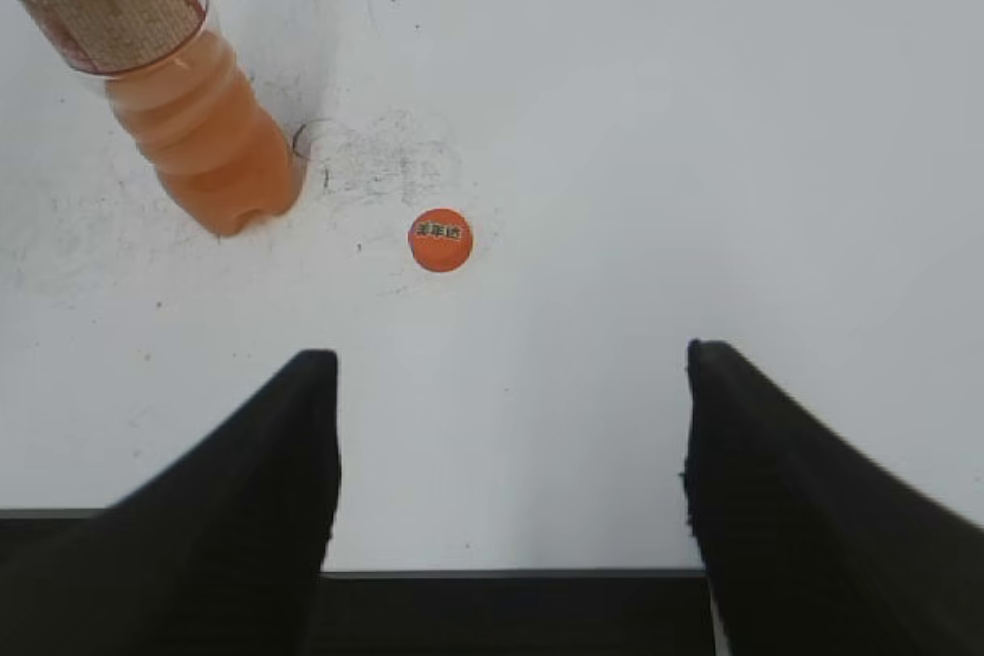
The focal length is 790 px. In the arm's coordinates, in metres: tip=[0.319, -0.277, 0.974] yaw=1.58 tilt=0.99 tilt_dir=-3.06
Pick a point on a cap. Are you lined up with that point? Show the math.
Cap: pixel (439, 240)
Going straight down, the gripper lands at: (567, 602)
Gap right in the picture ~ -0.051 m
Gap up in the picture ~ 0.151 m
Picture right, in the arm's axes = (cos(yaw), sin(yaw)) = (cos(1.58), sin(1.58)) = (-0.009, 1.000)
Picture up, in the arm's axes = (-sin(yaw), cos(yaw)) = (-1.000, -0.009)
Move = gap right * picture right + gap up * picture up = -0.051 * (-0.009, 1.000) + 0.151 * (-1.000, -0.009) = (-0.151, -0.052) m
New position = tip + move = (0.319, -0.277) + (-0.151, -0.052) = (0.168, -0.329) m
Length of the move = sqrt((-0.151)**2 + (-0.052)**2) = 0.160 m
Lined up (within 0.02 m)? 0.160 >= 0.02, so no
